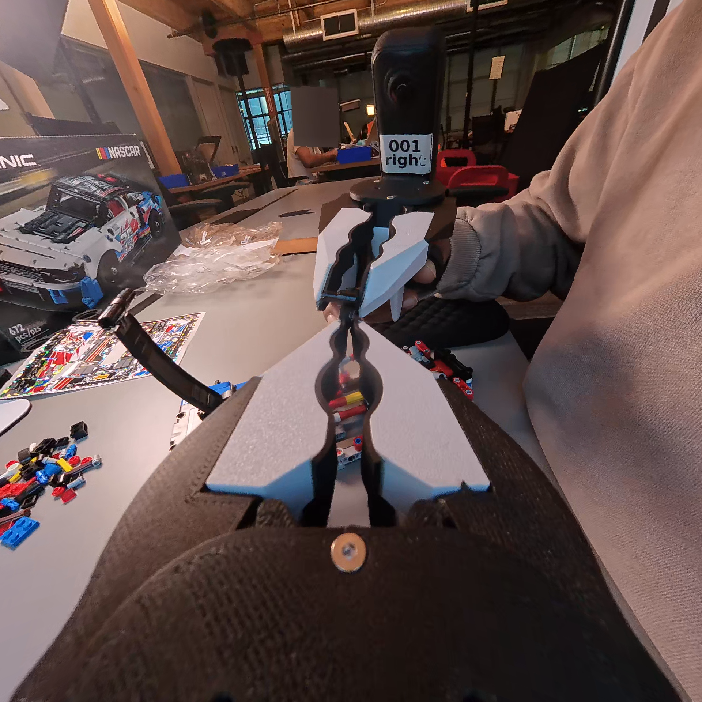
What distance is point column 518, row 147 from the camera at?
111.3 centimeters.
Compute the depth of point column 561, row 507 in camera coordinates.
6.1 centimeters.
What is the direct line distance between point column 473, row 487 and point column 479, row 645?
2.8 centimeters.
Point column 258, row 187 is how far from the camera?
423.5 centimeters.
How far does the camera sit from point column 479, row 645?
4.1 centimeters.
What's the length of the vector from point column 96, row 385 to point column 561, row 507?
45.5 centimeters.
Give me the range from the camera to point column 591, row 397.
17.6 centimeters.
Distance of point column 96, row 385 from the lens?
35.3 centimeters.
